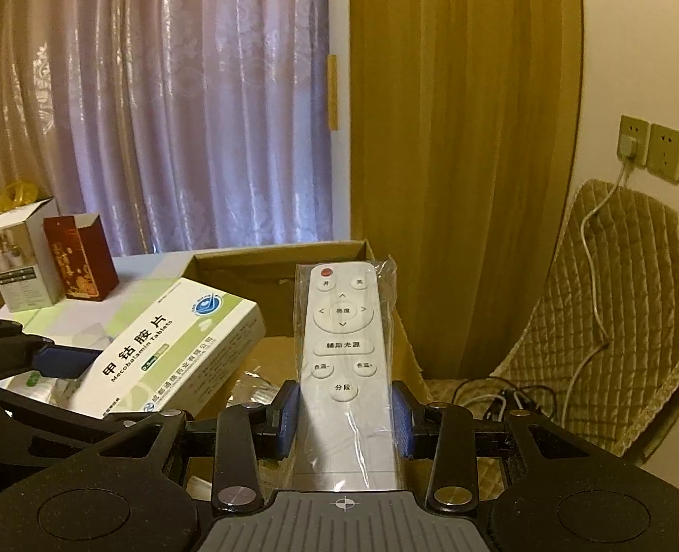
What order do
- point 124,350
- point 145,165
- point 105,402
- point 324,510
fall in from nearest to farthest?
point 324,510 → point 105,402 → point 124,350 → point 145,165

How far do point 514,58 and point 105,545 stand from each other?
0.82 metres

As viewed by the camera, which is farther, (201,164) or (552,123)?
(201,164)

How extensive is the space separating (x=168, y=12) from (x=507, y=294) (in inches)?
63.27

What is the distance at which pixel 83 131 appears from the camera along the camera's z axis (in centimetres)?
125.8

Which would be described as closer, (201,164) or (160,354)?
(160,354)

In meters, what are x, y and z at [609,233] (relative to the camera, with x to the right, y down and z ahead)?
(0.487, -0.087, 0.538)

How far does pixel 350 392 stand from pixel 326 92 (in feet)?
4.69

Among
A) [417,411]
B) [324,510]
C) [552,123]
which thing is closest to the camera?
[324,510]

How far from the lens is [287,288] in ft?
1.48

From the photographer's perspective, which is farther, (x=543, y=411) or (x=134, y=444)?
(x=543, y=411)

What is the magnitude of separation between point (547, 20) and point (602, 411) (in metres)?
0.77

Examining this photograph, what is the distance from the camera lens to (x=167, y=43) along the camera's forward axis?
3.845ft

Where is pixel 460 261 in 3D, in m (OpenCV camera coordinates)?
(0.270, -0.035, 0.799)

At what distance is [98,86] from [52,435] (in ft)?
5.47

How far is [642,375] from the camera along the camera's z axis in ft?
1.37

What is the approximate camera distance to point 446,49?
57.9cm

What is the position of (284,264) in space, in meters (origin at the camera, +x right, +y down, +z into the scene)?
(-0.065, -0.013, 0.436)

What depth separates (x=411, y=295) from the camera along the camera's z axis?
0.83 m

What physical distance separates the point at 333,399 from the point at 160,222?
1627mm

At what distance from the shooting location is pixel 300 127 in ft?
4.61

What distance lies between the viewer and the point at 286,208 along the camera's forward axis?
5.178ft

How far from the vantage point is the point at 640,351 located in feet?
1.42
